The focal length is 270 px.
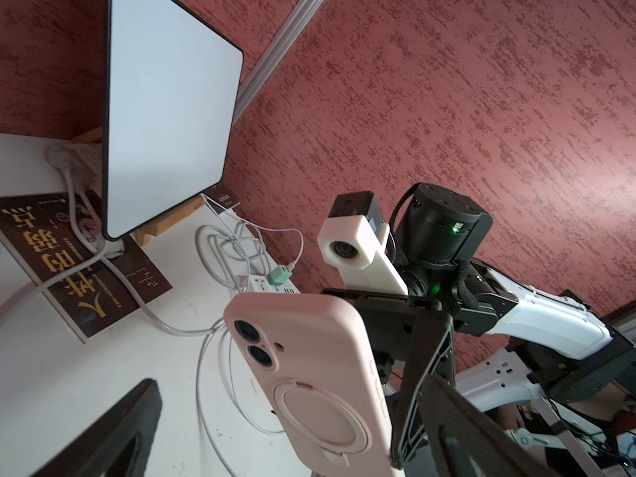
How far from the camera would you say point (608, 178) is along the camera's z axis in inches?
25.67

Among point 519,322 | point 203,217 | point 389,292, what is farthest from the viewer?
point 203,217

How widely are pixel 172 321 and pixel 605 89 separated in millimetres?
943

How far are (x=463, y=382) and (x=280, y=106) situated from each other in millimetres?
731

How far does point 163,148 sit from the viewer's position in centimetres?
39.8

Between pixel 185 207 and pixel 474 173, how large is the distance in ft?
2.217

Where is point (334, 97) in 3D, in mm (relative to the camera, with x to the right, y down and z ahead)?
(40, -351, 723)

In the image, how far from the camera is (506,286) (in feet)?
1.076

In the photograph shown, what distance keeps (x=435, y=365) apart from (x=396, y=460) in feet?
0.185

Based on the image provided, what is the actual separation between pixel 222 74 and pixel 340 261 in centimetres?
50.1

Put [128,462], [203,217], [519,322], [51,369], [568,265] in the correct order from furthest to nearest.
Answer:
1. [568,265]
2. [203,217]
3. [519,322]
4. [51,369]
5. [128,462]

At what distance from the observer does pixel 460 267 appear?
285mm

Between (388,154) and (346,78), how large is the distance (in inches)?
8.35

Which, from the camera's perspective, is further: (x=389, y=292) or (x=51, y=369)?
(x=51, y=369)

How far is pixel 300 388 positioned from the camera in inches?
5.89

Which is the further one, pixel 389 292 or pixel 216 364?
pixel 216 364

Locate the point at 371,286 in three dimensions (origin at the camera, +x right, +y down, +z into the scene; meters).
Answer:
(0.044, 0.038, 0.233)

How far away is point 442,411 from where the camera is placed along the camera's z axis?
88mm

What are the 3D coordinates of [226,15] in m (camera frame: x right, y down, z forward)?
(-0.187, -0.424, 0.527)

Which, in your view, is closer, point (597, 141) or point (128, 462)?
point (128, 462)

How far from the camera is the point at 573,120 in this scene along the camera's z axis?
0.642m

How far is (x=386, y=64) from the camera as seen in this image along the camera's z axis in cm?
68.5

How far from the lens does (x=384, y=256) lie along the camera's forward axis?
209mm
